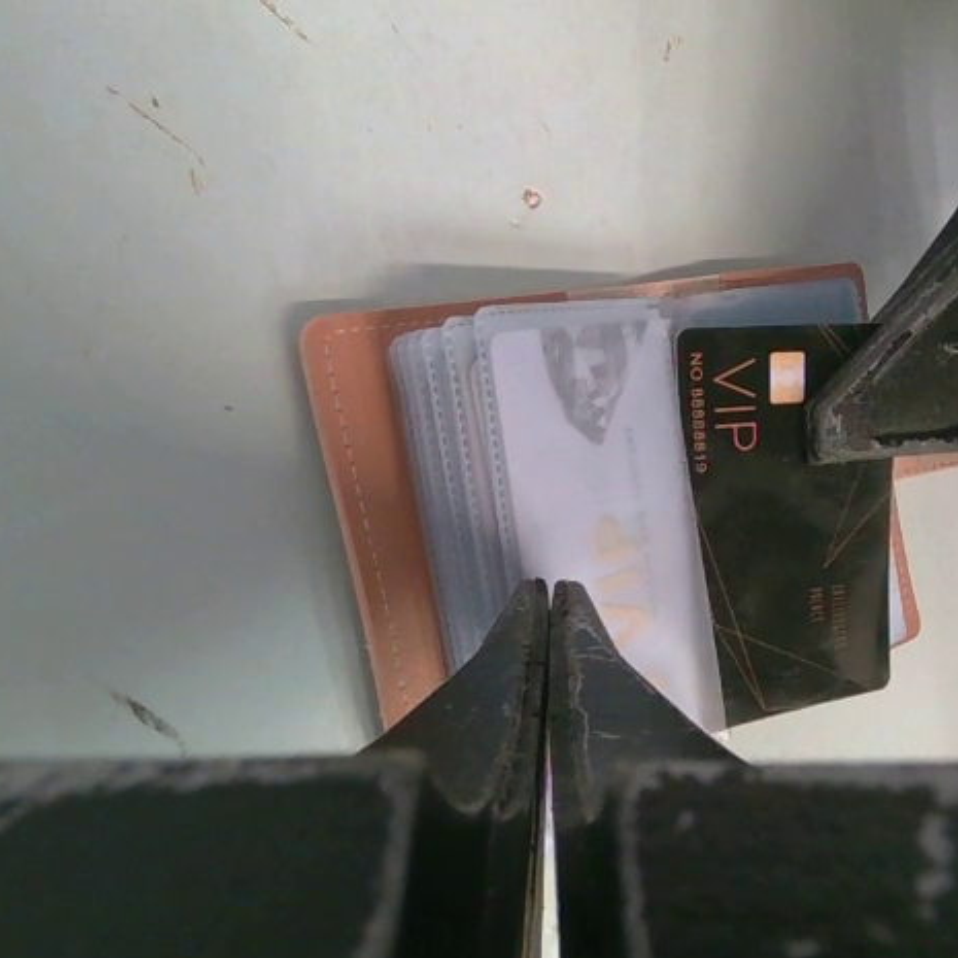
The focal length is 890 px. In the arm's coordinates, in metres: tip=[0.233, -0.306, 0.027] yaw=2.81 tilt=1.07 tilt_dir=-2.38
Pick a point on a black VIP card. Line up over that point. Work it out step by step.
Black VIP card: pixel (794, 516)
Going straight down, the gripper lands at: (472, 594)
Offset right in the image ≈ 0.070 m
Offset up in the image ≈ 0.014 m
Image right, in the arm's axes = (cos(yaw), sin(yaw)) = (cos(2.81), sin(2.81)) = (-0.946, 0.326)
Image up, in the arm's axes = (-sin(yaw), cos(yaw)) = (-0.326, -0.946)
Move = offset right × image right + offset up × image up = 0.070 × (-0.946, 0.326) + 0.014 × (-0.326, -0.946) = (-0.071, 0.010) m
Goal = tip + move = (0.233, -0.306) + (-0.071, 0.010) = (0.162, -0.296) m
Distance to move = √((-0.071)² + 0.010²) = 0.072 m
Already lined up (within 0.02 m)? 0.072 ≥ 0.02, so no
